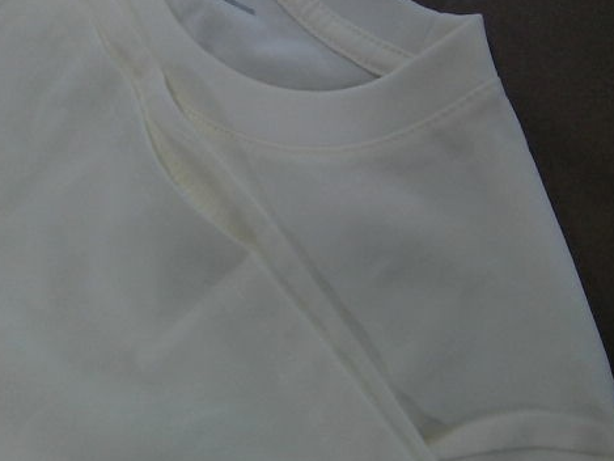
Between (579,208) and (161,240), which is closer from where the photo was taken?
(579,208)

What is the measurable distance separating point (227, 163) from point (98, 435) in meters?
0.109

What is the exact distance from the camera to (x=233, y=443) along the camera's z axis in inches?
8.05

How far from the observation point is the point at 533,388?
17.7cm

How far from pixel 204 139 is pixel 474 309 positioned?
11.3 centimetres

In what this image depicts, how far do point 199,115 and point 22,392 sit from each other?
0.410 feet

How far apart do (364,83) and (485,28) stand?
43 millimetres

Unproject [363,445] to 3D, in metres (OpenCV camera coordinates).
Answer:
(0.018, 0.068, 0.190)

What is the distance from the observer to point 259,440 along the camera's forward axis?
0.662 ft

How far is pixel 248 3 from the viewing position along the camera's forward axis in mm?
225

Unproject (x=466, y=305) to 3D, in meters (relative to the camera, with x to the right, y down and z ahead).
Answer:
(0.049, 0.023, 0.186)

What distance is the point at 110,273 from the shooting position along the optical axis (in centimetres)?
22.9

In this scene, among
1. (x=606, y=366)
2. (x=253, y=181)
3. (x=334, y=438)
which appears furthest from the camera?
(x=253, y=181)

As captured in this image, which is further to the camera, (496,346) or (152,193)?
(152,193)

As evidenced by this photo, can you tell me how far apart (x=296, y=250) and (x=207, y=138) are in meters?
0.055

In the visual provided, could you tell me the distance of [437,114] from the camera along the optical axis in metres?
0.196

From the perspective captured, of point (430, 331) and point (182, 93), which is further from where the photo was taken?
point (182, 93)

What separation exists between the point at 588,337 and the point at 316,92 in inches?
4.64

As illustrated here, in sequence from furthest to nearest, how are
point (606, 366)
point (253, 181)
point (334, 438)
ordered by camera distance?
point (253, 181)
point (334, 438)
point (606, 366)

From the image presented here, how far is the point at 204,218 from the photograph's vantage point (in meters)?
0.219

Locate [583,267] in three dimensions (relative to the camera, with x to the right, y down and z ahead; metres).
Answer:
(0.083, 0.011, 0.180)

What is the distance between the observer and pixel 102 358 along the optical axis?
0.226 metres

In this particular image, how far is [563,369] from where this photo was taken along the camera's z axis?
0.175 metres
